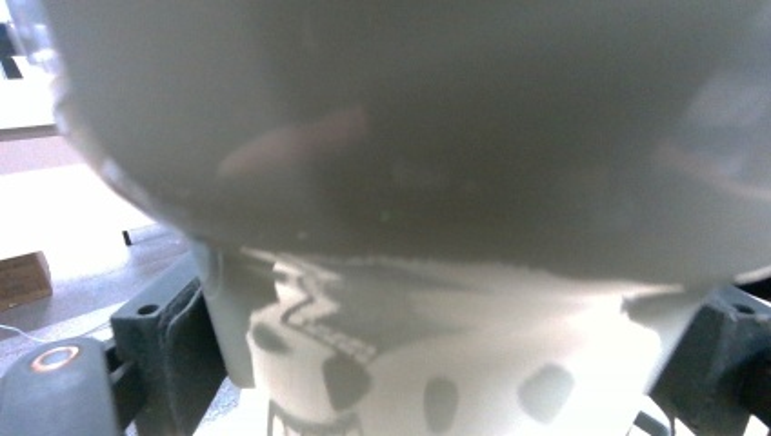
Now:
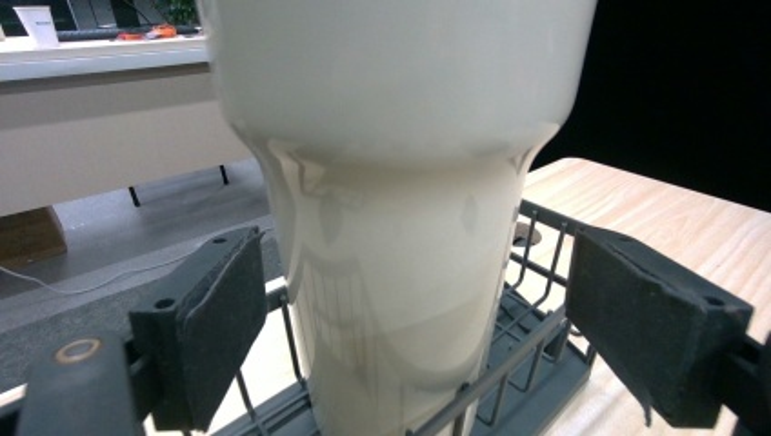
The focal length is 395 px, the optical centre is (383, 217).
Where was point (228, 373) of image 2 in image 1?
on the gripper
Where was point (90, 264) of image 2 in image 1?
[74, 309]
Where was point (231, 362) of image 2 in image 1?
on the gripper
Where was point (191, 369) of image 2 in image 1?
on the gripper
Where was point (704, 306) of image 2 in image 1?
on the gripper
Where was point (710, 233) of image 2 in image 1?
hidden
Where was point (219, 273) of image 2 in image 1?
on the gripper
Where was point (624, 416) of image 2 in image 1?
out of view
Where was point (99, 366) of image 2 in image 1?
on the gripper
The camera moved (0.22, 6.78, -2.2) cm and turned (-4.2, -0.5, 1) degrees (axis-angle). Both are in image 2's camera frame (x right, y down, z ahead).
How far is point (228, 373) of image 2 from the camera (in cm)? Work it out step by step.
In image 1: it moves with the camera, so can't triangulate
Depth by eye ~ 8.1 cm
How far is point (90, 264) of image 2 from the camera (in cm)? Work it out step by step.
In image 1: (74, 309)
Lens distortion: small
Corrected for the turn = (74, 309) rotated by (4.2, 0.5, -1) degrees = (85, 284)
Shift in y = 284 - 264 = 20 px
Pixels from centre = 284 - 217 = 67 px
Depth = (focal length * move down - pixels from centre * move ahead) / shift = (395 * 6.78 - 67 * (-2.2)) / 20 = (2678.1 - (-147.4)) / 20 = 2825.5 / 20 = 141.3 cm
